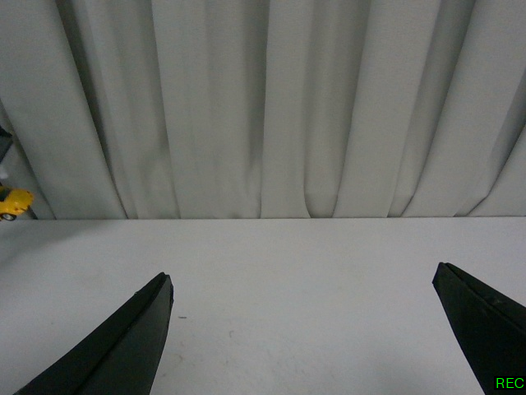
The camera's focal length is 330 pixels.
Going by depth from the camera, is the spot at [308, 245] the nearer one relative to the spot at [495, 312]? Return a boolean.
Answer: False
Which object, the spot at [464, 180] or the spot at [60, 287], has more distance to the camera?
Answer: spot at [464, 180]
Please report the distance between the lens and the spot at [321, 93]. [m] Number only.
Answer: 0.442
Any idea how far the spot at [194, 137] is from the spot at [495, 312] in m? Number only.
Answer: 0.440
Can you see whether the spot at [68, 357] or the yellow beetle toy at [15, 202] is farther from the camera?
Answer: yellow beetle toy at [15, 202]
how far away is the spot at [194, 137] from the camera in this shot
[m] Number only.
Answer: 0.470
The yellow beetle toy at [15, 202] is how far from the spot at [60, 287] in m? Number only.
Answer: 0.129
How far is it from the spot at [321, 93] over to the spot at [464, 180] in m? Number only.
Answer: 0.274
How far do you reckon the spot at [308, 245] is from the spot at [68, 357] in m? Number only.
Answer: 0.467
